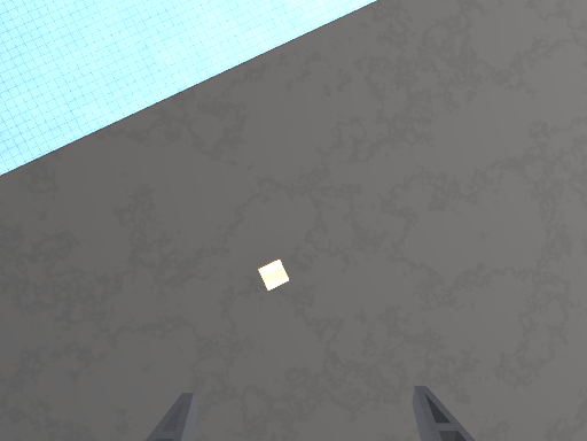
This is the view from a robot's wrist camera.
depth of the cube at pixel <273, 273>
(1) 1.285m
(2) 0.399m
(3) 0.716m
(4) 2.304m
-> (2) 0.399m
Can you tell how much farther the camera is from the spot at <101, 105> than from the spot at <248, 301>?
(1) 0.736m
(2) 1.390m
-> (1) 0.736m
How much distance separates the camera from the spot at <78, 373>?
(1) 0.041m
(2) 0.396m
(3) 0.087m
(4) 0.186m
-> (2) 0.396m
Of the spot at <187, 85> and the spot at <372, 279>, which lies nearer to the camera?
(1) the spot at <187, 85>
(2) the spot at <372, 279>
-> (2) the spot at <372, 279>
